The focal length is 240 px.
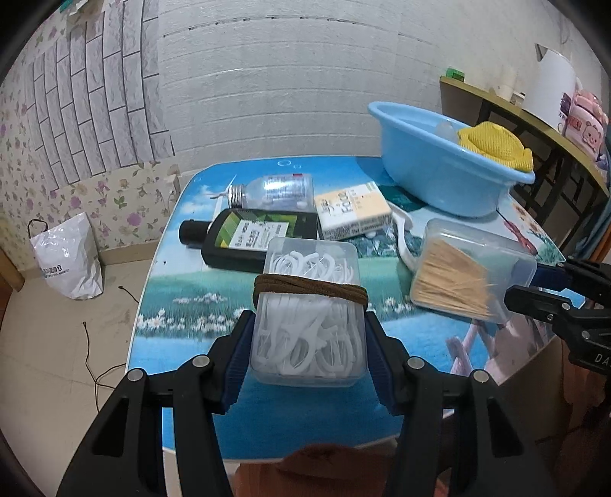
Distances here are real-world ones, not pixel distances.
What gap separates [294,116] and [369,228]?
584mm

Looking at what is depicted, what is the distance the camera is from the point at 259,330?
100 millimetres

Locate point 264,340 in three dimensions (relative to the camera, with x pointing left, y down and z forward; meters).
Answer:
(0.019, 0.037, 0.097)

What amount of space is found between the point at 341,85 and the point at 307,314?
27.93 inches

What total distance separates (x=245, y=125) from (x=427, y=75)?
0.636 meters

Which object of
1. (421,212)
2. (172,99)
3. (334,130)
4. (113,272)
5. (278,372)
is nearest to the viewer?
(278,372)

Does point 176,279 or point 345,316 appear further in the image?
point 176,279

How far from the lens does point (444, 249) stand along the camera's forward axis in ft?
0.462

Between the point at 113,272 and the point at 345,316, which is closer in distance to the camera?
the point at 345,316

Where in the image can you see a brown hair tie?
(309, 292)

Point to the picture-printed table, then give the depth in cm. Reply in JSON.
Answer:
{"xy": [183, 306], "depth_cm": 15.8}

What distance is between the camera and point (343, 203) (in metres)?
0.204

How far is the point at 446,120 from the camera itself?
1.052 ft

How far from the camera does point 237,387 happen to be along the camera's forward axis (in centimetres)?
7.7

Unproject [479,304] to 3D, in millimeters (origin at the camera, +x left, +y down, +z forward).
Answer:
(-130, 37, 138)

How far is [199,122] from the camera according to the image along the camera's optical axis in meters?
0.562

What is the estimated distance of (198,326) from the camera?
0.148 m

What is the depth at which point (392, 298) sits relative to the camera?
0.554ft

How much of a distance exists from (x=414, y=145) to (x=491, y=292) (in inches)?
6.39
